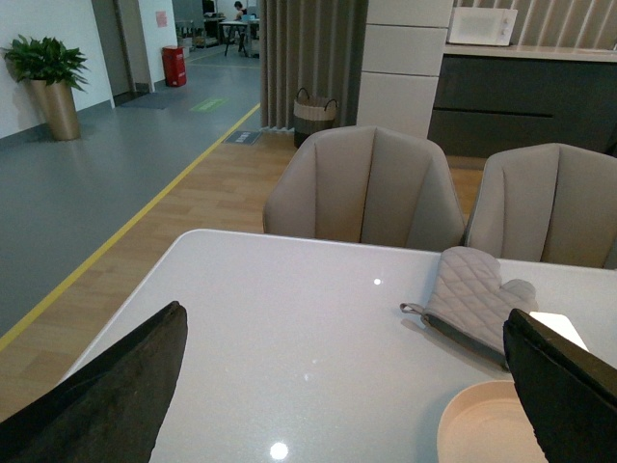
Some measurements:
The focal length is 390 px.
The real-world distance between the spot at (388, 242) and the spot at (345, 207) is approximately 0.137 m.
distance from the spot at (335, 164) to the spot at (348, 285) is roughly 0.332 m
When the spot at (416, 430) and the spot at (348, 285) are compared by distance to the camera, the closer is the spot at (416, 430).
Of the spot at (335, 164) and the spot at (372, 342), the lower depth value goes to the spot at (372, 342).
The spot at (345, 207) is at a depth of 0.929 m.
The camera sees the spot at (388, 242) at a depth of 0.941 m.
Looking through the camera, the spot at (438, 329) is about 0.571 m away.
